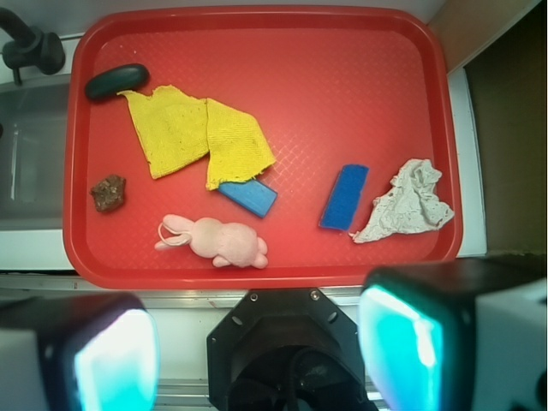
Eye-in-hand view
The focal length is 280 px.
[INFO] excess range of the red plastic tray at (256, 35) relative to the pink plush rabbit at (218, 241): 2.1 in
[INFO] the smooth dark teal oval bar at (116, 81) z distance from camera: 10.9 in
[INFO] distance camera to the crumpled yellow knitted cloth at (193, 137): 10.6 in
